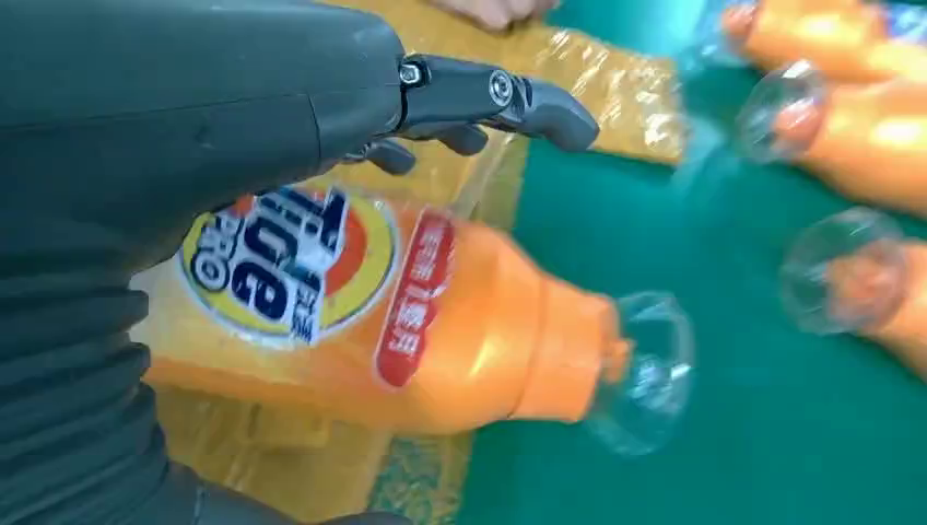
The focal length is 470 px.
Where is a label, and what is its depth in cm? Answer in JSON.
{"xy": [426, 268], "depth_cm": 15.7}
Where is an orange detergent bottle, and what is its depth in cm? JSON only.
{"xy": [359, 306], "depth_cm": 15.2}
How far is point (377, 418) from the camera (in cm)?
15.4
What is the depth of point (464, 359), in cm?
14.9
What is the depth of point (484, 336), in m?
0.151
